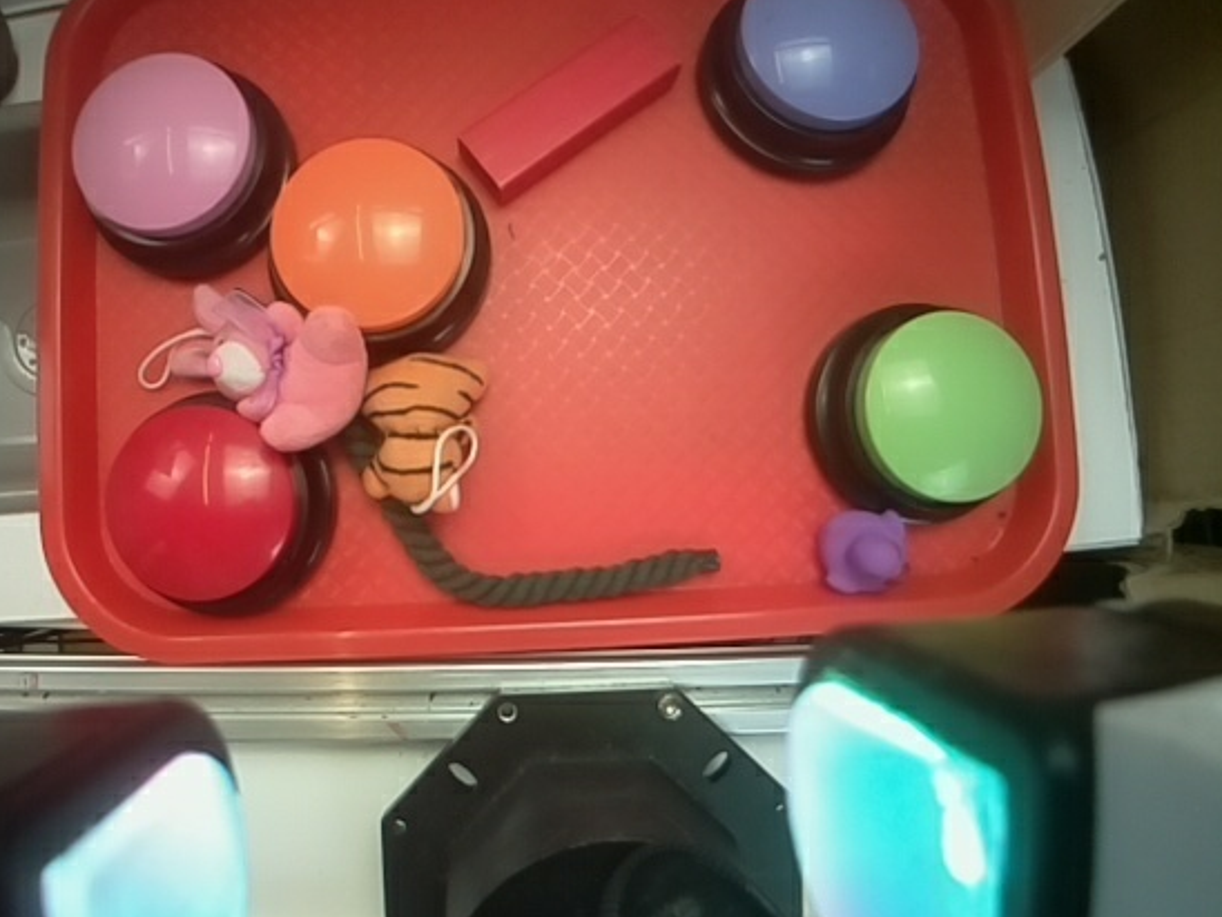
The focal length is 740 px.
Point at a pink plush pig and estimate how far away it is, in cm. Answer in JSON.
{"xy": [293, 367], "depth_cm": 26.1}
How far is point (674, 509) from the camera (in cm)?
30.4
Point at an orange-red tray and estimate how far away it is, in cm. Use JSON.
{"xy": [563, 295], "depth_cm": 30.6}
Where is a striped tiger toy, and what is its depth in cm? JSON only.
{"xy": [420, 418], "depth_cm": 27.1}
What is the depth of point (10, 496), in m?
0.300
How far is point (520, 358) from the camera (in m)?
0.305
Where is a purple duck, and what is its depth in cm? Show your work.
Pixel: (870, 549)
Opposite edges: (819, 552), (906, 552)
Size in the image = 906 - 819 = 87 px
Actual size ≈ 3.3 cm
Distance = focal length * actual size / size in the image = 740 * 3.3 / 87 = 28.1 cm
